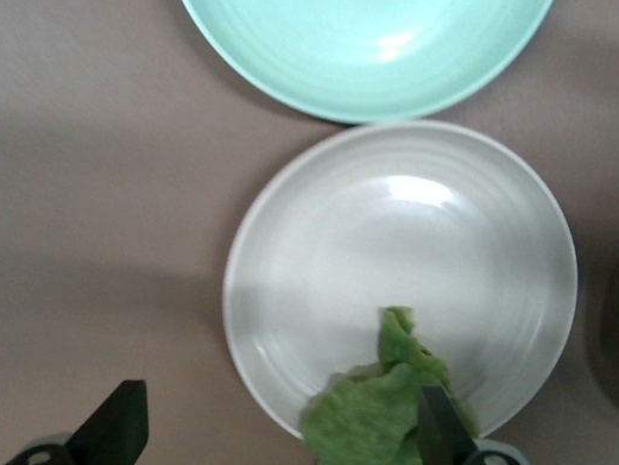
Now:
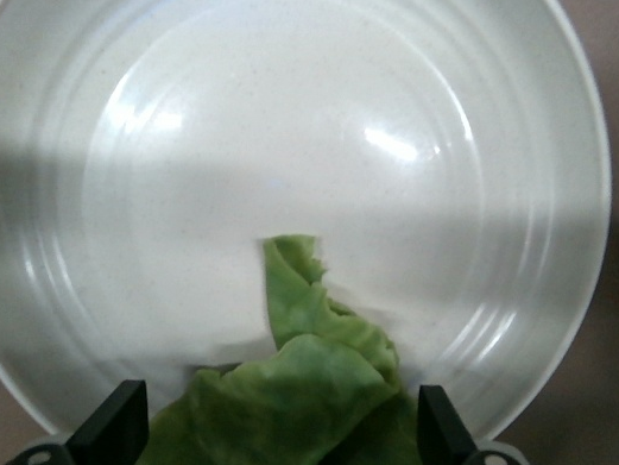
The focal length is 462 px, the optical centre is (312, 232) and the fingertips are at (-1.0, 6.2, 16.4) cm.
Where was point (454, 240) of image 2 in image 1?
[487, 312]
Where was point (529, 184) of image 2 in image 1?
[532, 284]
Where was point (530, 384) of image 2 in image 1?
[527, 393]
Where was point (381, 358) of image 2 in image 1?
[444, 377]
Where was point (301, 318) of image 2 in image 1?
[400, 353]
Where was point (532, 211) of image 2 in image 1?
[533, 300]
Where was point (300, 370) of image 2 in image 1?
[399, 383]
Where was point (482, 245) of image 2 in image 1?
[503, 317]
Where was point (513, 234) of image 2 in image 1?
[520, 313]
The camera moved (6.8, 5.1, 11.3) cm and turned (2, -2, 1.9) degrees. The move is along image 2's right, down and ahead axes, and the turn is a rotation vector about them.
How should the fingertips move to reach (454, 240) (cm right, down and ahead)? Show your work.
Match in image 1: (487, 312)
Lens distortion: small
Corrected for the turn = (487, 312) rotated by (-2, 2, -1.9) degrees = (510, 324)
Parallax in y = 324 − 240 = 84 px
Pixels from centre = 324 − 232 = 92 px
Depth = (focal length × move down − pixels from centre × move ahead) ÷ parallax = (462 × 5.1 − 92 × 11.3) ÷ 84 = (2356.2 − 1039.6) ÷ 84 = 1316.6 ÷ 84 = 15.7 cm
Right of the camera = (x − centre x) × depth ÷ focal length = (454 − 312) × 15.7 ÷ 462 = 4.8 cm
Down from the camera = (y − centre y) × depth ÷ focal length = (240 − 232) × 15.7 ÷ 462 = 0.3 cm
Offset = (right, down, depth) − fingertips = (4.8, 0.3, 15.7) − (-1.0, 6.2, 16.4) = (5.8, -5.9, -0.7) cm
Between the fingers? no
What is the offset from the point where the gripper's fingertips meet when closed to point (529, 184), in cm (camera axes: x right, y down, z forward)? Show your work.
Match in image 1: (532, 284)
Lens distortion: small
Corrected for the turn = (532, 284) rotated by (-2, 2, -1.9) degrees = (555, 294)
Parallax in y = 294 − 184 = 110 px
Pixels from centre = 294 − 232 = 62 px
Depth = (focal length × move down − pixels from centre × move ahead) ÷ parallax = (462 × 5.1 − 62 × 11.3) ÷ 110 = (2356.2 − 700.6) ÷ 110 = 1655.6 ÷ 110 = 15.1 cm
Right of the camera = (x − centre x) × depth ÷ focal length = (529 − 312) × 15.1 ÷ 462 = 7.1 cm
Down from the camera = (y − centre y) × depth ÷ focal length = (184 − 232) × 15.1 ÷ 462 = -1.6 cm
Offset = (right, down, depth) − fingertips = (7.1, -1.6, 15.1) − (-1.0, 6.2, 16.4) = (8.1, -7.8, -1.3) cm
Between the fingers? no
